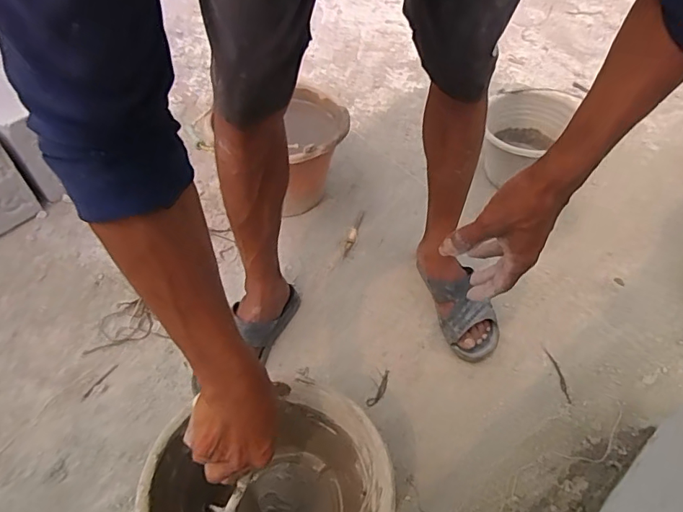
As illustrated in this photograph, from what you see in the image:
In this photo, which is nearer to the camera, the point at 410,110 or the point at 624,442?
the point at 624,442

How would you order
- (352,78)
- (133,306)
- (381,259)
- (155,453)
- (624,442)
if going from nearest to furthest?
(155,453) < (624,442) < (133,306) < (381,259) < (352,78)

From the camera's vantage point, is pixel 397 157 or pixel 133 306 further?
pixel 397 157

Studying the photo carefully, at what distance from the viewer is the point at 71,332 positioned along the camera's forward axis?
89.6cm

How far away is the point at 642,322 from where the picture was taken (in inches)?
37.39

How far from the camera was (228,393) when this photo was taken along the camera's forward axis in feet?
1.424

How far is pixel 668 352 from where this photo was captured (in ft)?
2.969

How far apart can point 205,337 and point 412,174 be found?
87.7 cm

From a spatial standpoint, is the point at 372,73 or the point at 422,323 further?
the point at 372,73

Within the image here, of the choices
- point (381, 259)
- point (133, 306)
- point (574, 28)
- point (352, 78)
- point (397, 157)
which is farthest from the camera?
point (574, 28)

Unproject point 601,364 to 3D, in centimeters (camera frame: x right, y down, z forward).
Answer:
(50.6, 21.1, 88.0)

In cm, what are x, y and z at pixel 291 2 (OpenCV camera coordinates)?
(-5.0, -26.3, 50.8)

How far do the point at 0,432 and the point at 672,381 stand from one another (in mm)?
1175

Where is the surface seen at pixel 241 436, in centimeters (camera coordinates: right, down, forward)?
(-9.4, 17.4, 45.7)

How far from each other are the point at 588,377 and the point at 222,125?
0.771 m

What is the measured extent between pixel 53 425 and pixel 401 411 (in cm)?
56.2

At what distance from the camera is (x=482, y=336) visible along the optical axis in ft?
2.852

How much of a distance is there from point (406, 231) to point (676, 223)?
2.316 ft

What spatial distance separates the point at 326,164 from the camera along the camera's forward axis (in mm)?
1030

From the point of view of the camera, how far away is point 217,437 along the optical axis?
17.89 inches

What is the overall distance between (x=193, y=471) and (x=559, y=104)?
1.133m

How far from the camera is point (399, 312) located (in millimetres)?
931

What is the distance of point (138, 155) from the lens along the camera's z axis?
303mm
